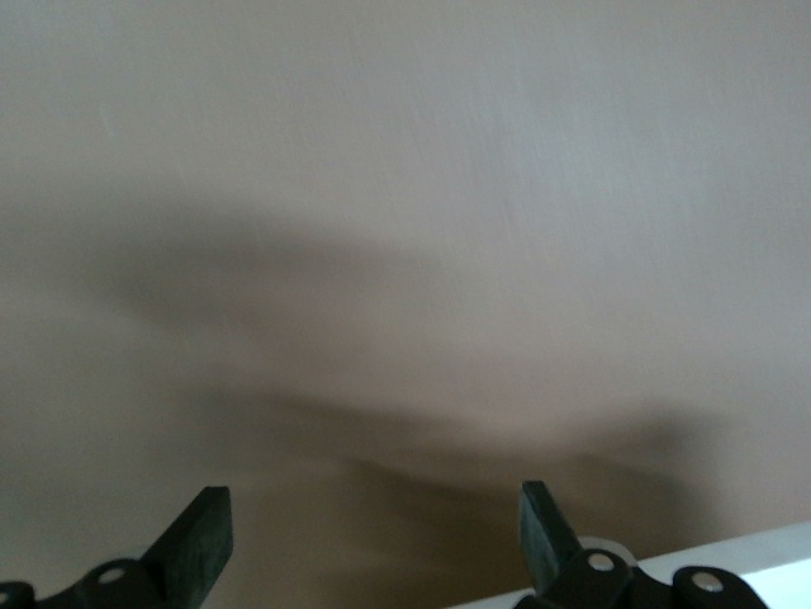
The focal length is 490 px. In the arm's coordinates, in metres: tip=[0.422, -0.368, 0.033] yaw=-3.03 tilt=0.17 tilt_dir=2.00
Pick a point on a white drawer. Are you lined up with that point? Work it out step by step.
White drawer: pixel (760, 572)
Spot straight below the gripper: (379, 436)
Error right in the picture ≈ 0.117 m
Error up in the picture ≈ -0.018 m
Picture right, in the arm's axes = (cos(yaw), sin(yaw)) = (cos(-3.03), sin(-3.03)) = (-0.994, -0.111)
Picture up, in the arm's axes = (-sin(yaw), cos(yaw)) = (0.111, -0.994)
Move = error right * picture right + error up * picture up = 0.117 * (-0.994, -0.111) + (-0.018) * (0.111, -0.994) = (-0.118, 0.005) m
Goal = tip + move = (0.422, -0.368) + (-0.118, 0.005) = (0.304, -0.363) m
Distance to move = sqrt((-0.118)^2 + 0.005^2) = 0.118 m
Lined up (within 0.02 m)? 0.118 >= 0.02, so no
